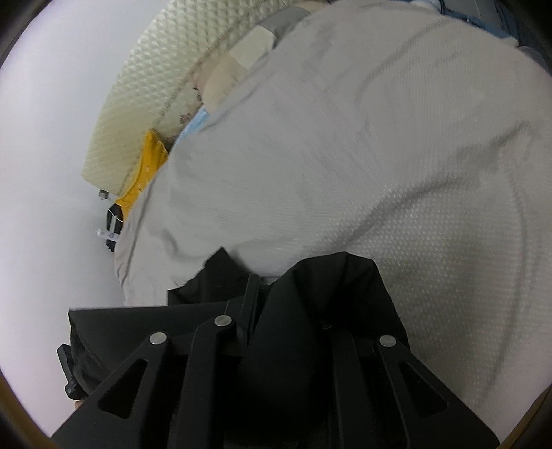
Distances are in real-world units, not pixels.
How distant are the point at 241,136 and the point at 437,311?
493 mm

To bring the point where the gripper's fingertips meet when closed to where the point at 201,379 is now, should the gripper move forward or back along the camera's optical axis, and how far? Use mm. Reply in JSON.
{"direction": "back", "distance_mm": 80}

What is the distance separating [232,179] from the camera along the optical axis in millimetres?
441

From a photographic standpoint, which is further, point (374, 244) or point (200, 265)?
point (200, 265)

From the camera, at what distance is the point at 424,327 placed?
0.147 metres

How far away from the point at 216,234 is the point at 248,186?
12.0cm

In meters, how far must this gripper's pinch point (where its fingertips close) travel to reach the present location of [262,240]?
0.203

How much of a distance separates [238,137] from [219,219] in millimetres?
205

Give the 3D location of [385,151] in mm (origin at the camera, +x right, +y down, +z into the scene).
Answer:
(137, -93, 224)

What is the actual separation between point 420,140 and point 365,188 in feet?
0.313

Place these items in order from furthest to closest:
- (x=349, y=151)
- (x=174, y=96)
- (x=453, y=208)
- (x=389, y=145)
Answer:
1. (x=174, y=96)
2. (x=349, y=151)
3. (x=389, y=145)
4. (x=453, y=208)

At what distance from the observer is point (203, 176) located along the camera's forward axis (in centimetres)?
53.8

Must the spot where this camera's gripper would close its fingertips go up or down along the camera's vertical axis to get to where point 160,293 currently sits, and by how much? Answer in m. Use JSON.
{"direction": "down", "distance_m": 0.162}

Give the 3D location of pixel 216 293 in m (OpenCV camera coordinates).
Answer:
(-0.084, 0.097, 0.296)

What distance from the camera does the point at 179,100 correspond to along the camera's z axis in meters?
0.877

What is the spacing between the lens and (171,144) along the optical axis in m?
1.057

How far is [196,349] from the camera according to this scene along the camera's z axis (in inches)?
2.49

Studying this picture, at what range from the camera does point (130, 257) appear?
0.938 metres

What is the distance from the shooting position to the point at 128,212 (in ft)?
3.639

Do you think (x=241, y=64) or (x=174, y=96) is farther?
(x=174, y=96)

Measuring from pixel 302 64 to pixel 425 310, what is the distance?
0.521m

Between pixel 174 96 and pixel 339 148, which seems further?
pixel 174 96

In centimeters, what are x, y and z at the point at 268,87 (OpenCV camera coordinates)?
(-1.2, -35.4, 45.3)

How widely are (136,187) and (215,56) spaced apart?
33.23 inches

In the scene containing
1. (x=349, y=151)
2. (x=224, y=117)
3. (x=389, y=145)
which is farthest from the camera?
(x=224, y=117)

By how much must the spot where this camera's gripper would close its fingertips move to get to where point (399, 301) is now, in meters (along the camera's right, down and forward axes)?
(0.122, 0.036, 0.044)

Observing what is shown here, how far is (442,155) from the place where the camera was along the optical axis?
6.53 inches
